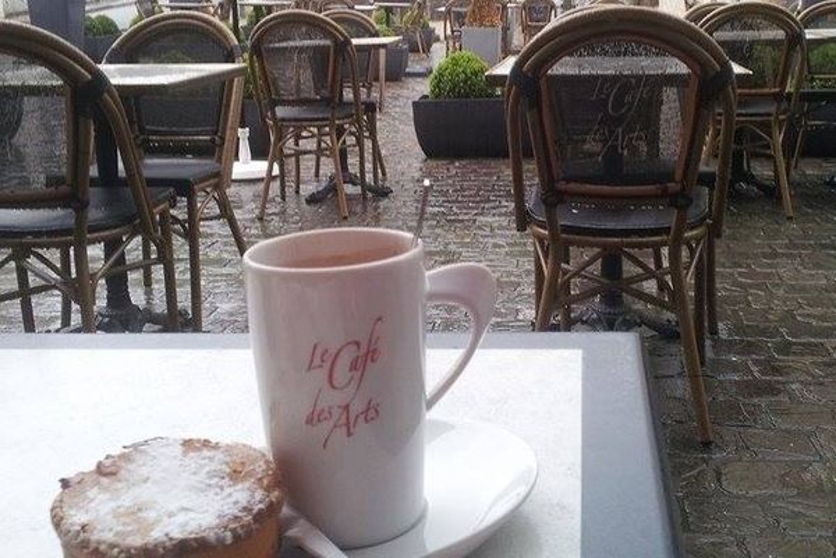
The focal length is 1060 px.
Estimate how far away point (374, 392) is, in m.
0.56
